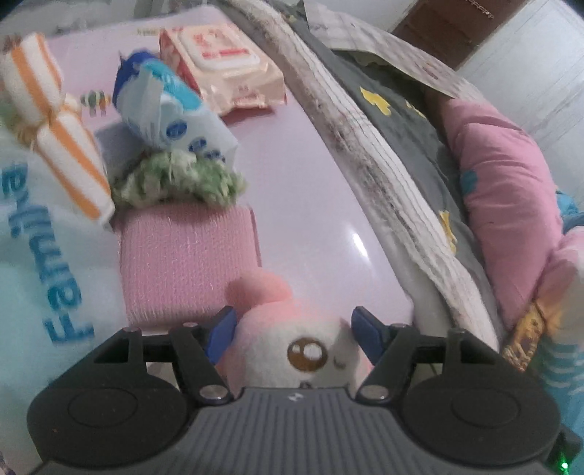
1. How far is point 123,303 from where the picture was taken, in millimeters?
116
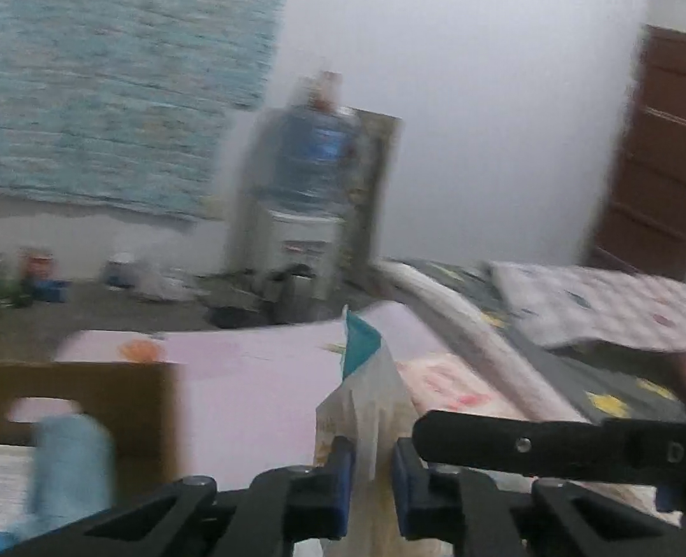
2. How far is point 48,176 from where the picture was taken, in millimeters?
1563
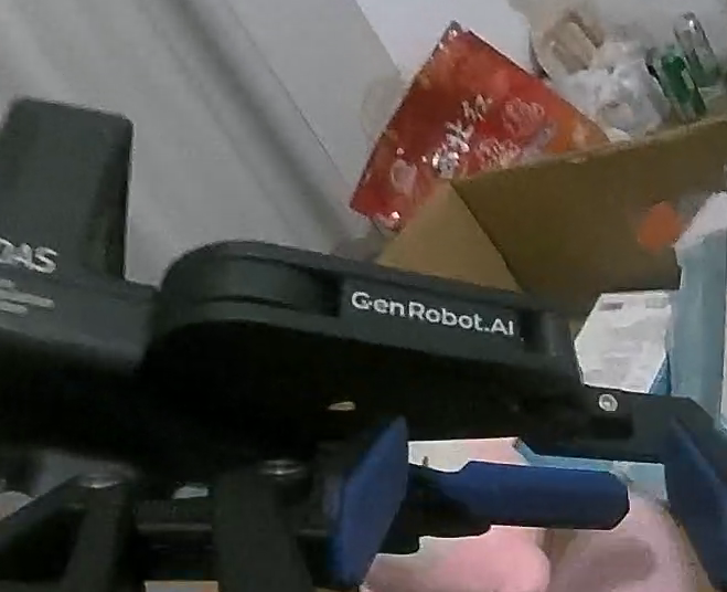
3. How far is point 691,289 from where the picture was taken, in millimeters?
407
